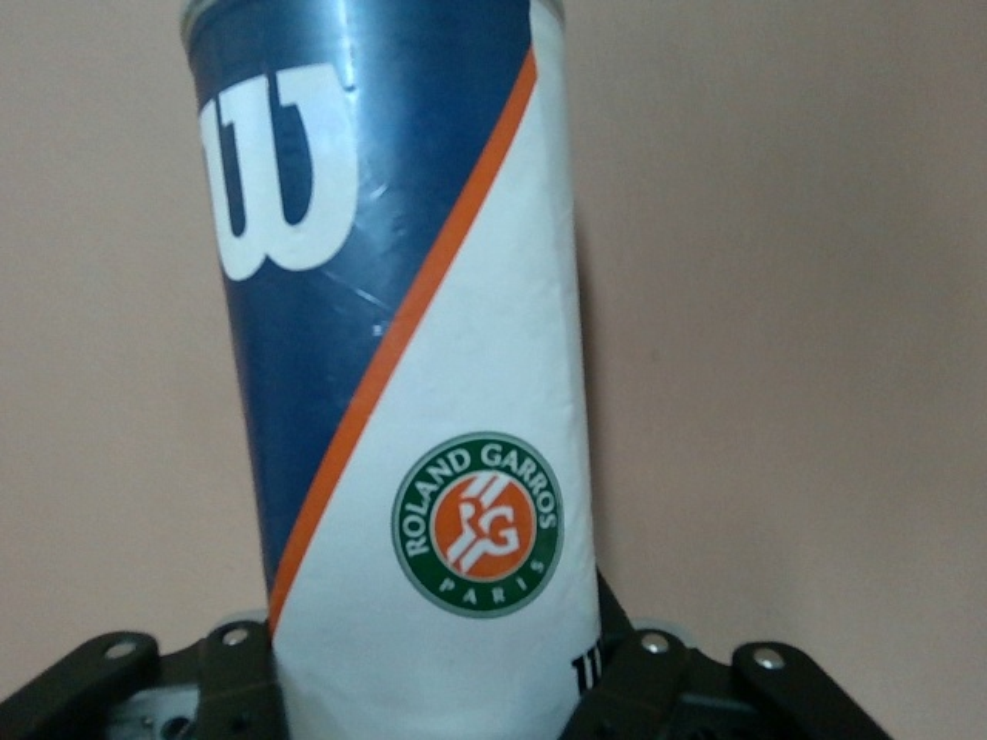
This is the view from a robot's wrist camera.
**Question:** how much to move the arm left or right and up or down so it lines up with the can at pixel 407,370
Measure in centimeters. Return JSON. Use signs: + is right and up.
**Answer:** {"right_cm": -0.4, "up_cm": 6.9}

